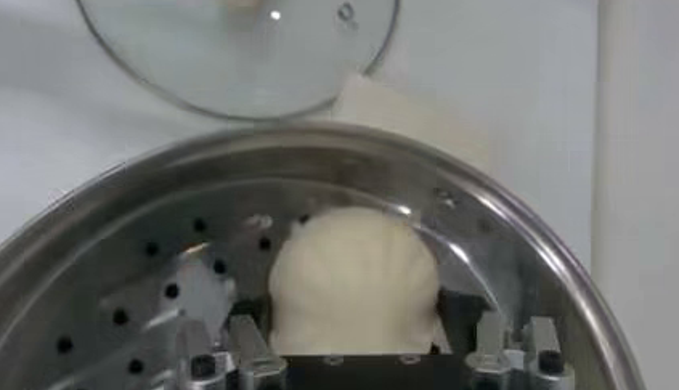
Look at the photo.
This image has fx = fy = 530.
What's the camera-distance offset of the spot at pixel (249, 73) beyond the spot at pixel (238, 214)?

6.9 in

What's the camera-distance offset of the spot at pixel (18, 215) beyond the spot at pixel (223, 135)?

5.2 in

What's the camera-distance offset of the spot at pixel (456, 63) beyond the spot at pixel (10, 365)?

11.2 in

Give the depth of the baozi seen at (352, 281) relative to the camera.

8.9 in

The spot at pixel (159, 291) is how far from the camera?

9.7 in

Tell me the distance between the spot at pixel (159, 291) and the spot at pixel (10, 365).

2.6 in

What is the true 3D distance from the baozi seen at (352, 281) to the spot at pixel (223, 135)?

3.4 in

